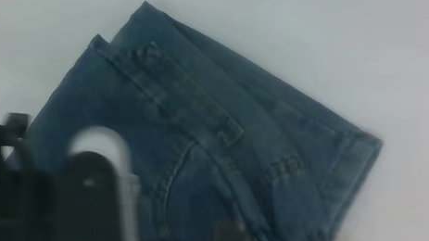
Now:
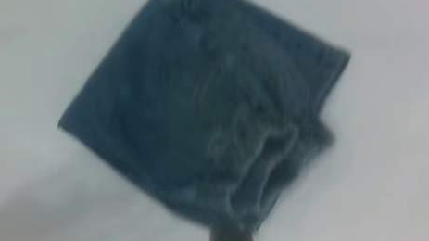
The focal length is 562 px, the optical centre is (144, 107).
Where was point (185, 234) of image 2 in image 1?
out of view
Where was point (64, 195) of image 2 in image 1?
out of view
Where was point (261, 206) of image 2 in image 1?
out of view
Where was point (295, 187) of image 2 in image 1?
out of view
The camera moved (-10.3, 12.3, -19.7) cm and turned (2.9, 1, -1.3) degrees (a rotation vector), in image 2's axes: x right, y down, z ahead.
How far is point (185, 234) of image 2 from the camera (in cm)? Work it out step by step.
Match in image 1: out of view, so can't triangulate
Estimated depth ≈ 59.2 cm
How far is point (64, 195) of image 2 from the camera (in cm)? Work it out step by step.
Match in image 1: out of view, so can't triangulate
Estimated depth ≈ 64.6 cm
